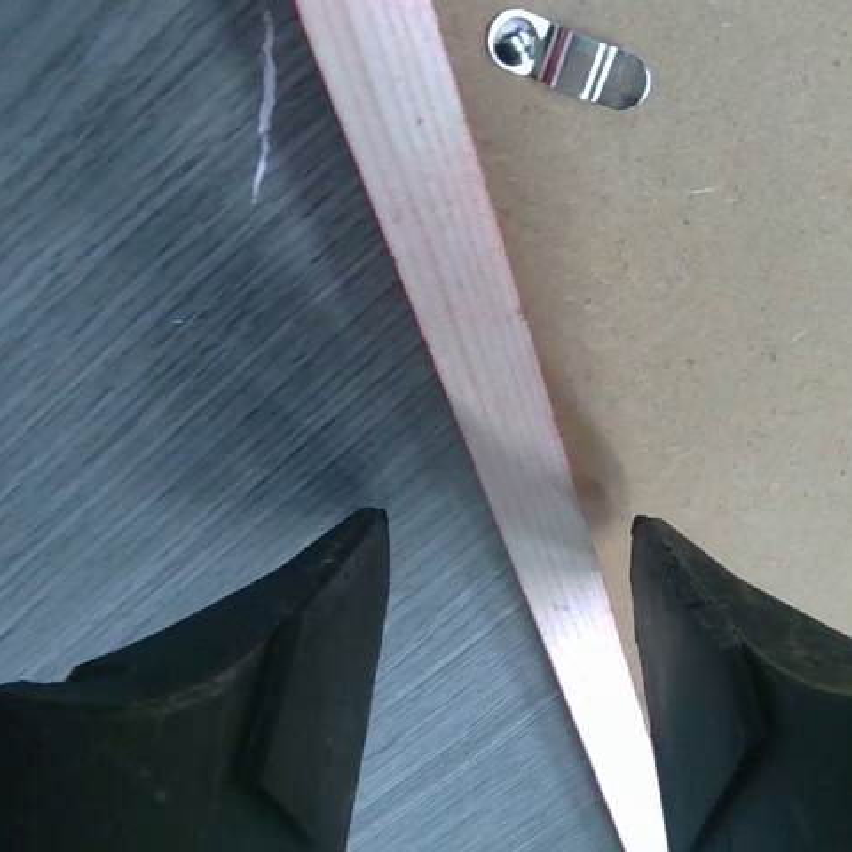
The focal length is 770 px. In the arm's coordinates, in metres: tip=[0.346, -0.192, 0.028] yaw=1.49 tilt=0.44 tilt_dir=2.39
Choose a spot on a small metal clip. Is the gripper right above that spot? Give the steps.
Small metal clip: at (544, 52)
Going straight down, the gripper lands at: (506, 522)
Gap right in the picture: about 0.005 m
Gap up in the picture: about 0.083 m
Picture right, in the arm's axes = (cos(yaw), sin(yaw)) = (cos(1.49), sin(1.49)) = (0.081, 0.997)
Picture up, in the arm's axes = (-sin(yaw), cos(yaw)) = (-0.997, 0.081)
Move = gap right * picture right + gap up * picture up = 0.005 * (0.081, 0.997) + 0.083 * (-0.997, 0.081) = (-0.082, 0.012) m
New position = tip + move = (0.346, -0.192) + (-0.082, 0.012) = (0.264, -0.180) m
Distance to move = sqrt((-0.082)^2 + 0.012^2) = 0.083 m
Lined up (within 0.02 m)? 0.083 >= 0.02, so no
